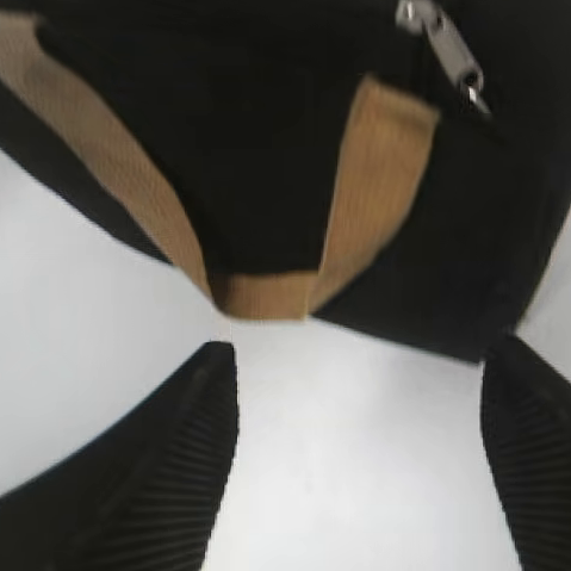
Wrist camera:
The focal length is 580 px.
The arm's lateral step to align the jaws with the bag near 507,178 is 6.8 centimeters right.
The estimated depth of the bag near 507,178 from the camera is 25.9 centimeters.
